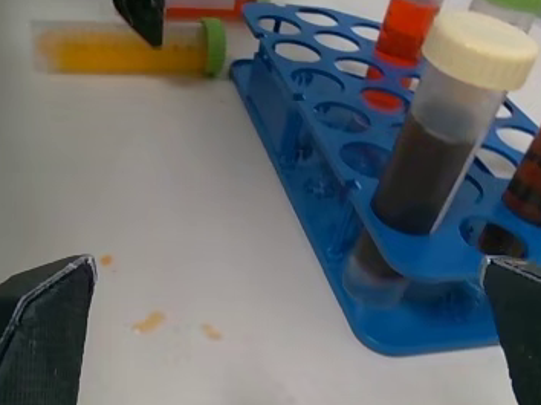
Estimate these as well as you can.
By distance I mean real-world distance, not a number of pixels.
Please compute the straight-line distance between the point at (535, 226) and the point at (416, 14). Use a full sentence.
The straight-line distance between the point at (535, 226) and the point at (416, 14) is 0.145 m.
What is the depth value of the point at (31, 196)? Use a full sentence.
The distance between the camera and the point at (31, 196) comes out to 0.265 m.
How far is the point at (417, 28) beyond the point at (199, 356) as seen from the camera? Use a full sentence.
Relative to the point at (199, 356), the point at (417, 28) is further back by 0.132 m.
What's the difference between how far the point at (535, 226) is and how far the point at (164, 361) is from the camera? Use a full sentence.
The point at (535, 226) is more remote from the camera than the point at (164, 361) by 0.045 m.
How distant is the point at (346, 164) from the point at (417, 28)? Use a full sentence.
In the real scene, the point at (417, 28) and the point at (346, 164) are separated by 0.122 m, point to point.
